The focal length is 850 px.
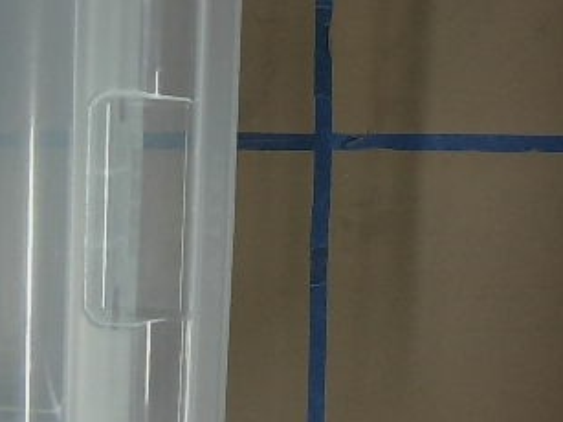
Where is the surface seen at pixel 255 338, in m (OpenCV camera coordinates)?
(-0.015, 0.075, 0.513)

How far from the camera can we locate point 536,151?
49.9 centimetres

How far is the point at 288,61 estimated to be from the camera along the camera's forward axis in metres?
0.483

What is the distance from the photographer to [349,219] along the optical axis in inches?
19.77

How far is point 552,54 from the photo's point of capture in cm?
48.9

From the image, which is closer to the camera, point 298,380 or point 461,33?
point 461,33

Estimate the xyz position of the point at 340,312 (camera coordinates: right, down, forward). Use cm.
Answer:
(3.5, 6.0, 51.3)

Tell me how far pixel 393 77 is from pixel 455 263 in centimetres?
11.6

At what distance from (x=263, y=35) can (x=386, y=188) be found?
4.47 inches

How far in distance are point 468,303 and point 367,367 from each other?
0.234 ft

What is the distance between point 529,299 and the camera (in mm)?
516

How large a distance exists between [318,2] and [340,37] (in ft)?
0.077

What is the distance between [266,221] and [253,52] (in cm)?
9.8

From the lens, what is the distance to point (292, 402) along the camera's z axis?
1.712ft

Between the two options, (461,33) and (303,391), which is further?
(303,391)

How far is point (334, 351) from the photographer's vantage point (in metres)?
0.517

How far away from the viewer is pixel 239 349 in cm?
51.4

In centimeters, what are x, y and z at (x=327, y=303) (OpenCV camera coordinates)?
(2.7, 5.4, 51.1)

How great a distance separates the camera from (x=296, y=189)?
49.7cm

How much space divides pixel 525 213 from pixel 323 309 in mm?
131
